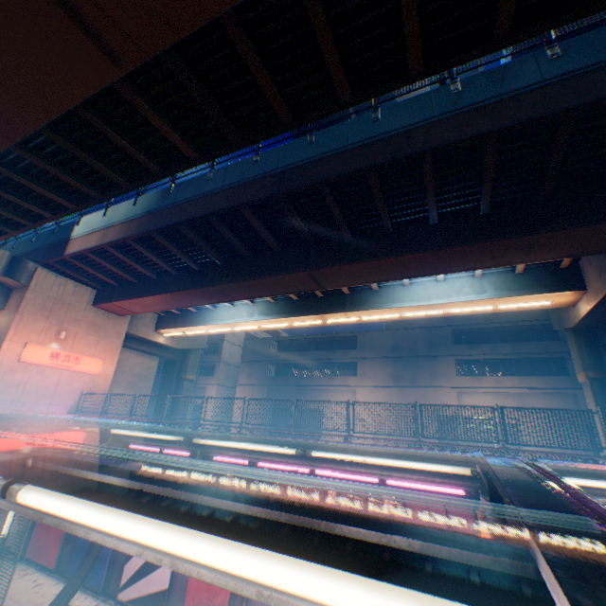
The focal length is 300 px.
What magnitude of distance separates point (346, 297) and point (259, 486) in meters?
11.1

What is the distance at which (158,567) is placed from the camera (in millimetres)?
12211

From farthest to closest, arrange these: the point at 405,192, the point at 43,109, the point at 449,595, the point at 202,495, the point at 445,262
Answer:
the point at 445,262, the point at 405,192, the point at 43,109, the point at 202,495, the point at 449,595

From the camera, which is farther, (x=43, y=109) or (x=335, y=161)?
(x=335, y=161)

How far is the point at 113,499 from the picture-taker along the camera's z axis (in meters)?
1.56

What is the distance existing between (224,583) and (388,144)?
11322 millimetres

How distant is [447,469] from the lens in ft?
12.2

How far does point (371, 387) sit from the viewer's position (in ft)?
104

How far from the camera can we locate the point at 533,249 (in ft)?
36.3

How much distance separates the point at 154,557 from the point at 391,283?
1752cm

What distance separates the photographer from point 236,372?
43656 mm

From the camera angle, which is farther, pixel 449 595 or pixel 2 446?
pixel 2 446

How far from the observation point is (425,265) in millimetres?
12641

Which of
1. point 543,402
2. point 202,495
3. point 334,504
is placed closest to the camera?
point 202,495

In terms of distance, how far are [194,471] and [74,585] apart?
8.97 metres

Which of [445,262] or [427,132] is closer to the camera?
[427,132]

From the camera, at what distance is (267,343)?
39219 millimetres

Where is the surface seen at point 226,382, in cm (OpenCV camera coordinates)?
(-1046, 1085, 4159)

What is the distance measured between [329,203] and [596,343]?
1675 cm

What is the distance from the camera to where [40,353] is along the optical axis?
57.5 feet

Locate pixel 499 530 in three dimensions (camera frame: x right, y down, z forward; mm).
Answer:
(1589, 1842, 2451)

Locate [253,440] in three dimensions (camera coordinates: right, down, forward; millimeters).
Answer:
(-863, 2392, 5262)

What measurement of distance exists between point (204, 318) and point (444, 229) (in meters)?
17.8
